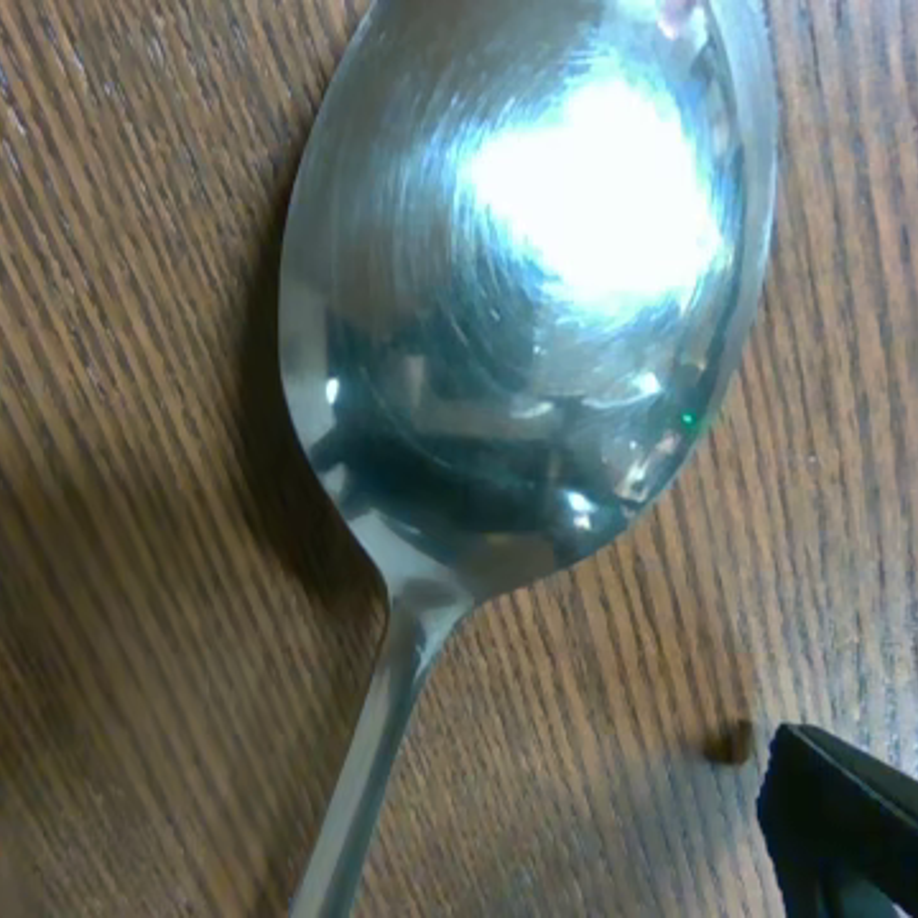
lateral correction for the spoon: Right.
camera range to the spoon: 7.6 centimeters.
